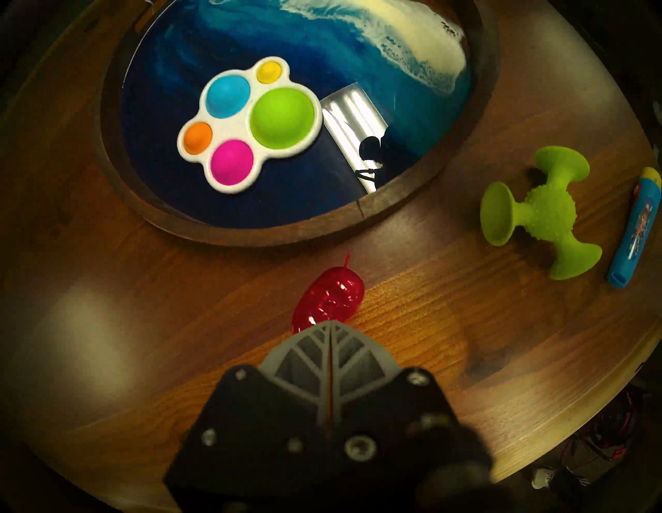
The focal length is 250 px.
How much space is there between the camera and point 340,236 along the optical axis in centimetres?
22.9

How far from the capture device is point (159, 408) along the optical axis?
9.65 inches

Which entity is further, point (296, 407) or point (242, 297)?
point (242, 297)

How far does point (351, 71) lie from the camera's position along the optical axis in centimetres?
21.9

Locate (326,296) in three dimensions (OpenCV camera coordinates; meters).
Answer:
(-0.002, 0.026, 0.166)

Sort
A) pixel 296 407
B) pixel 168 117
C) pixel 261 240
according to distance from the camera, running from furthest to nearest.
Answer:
1. pixel 168 117
2. pixel 261 240
3. pixel 296 407

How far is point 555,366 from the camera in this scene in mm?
205

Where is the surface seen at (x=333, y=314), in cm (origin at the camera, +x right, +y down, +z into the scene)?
(0.2, 3.7, 16.5)

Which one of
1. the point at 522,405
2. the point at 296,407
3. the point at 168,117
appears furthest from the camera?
the point at 168,117

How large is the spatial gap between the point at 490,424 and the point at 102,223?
47.3cm

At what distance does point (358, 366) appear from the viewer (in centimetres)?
8.8

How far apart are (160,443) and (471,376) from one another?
0.349 metres

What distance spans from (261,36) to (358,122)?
15.0 centimetres

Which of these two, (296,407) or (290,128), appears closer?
(296,407)

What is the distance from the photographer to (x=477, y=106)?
0.171 meters

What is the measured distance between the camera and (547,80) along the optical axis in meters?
0.210

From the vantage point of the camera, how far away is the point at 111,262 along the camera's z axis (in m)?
0.255

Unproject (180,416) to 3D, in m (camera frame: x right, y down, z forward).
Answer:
(-0.163, 0.174, 0.242)

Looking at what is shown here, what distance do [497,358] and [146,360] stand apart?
359 millimetres

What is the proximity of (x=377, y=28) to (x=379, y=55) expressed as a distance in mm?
37

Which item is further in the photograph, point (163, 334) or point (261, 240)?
point (163, 334)

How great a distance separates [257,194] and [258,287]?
0.285 ft

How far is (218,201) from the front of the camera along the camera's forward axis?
22.7 centimetres
